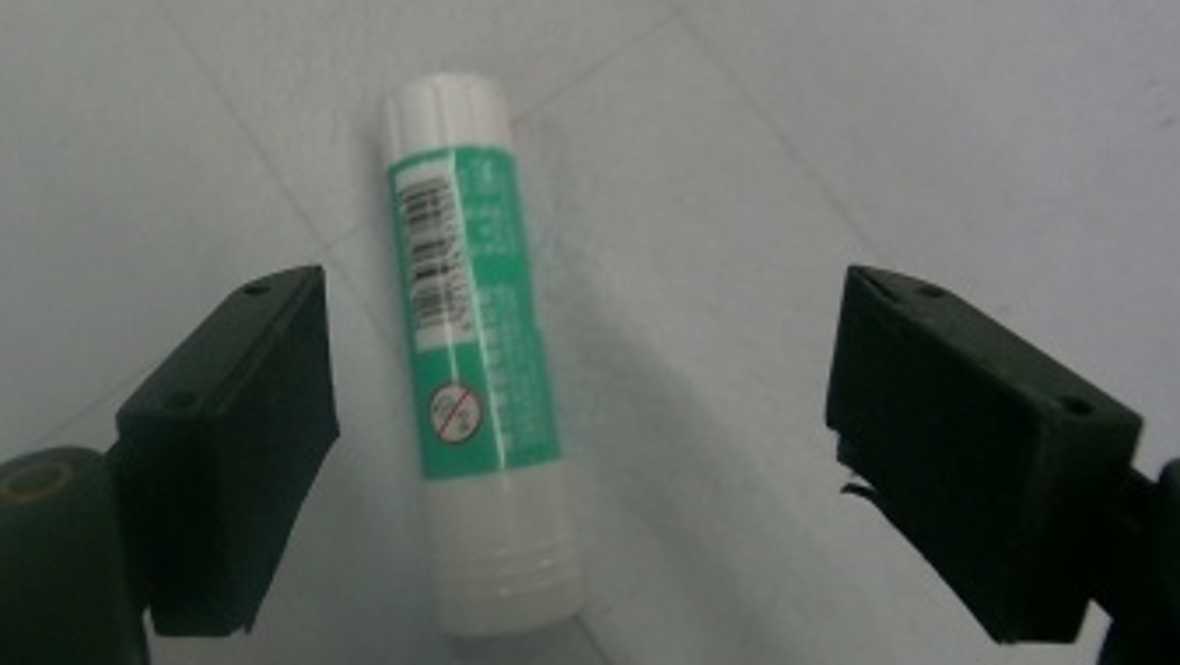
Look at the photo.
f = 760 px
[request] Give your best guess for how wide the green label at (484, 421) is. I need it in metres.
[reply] approx. 0.022 metres
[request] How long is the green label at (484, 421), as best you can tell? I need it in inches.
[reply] approx. 2.2 inches
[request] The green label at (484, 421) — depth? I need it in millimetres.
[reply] approx. 130 millimetres
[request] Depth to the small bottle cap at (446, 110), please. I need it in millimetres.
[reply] approx. 138 millimetres
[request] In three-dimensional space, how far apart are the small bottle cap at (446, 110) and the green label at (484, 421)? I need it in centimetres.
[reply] approx. 5.6 centimetres
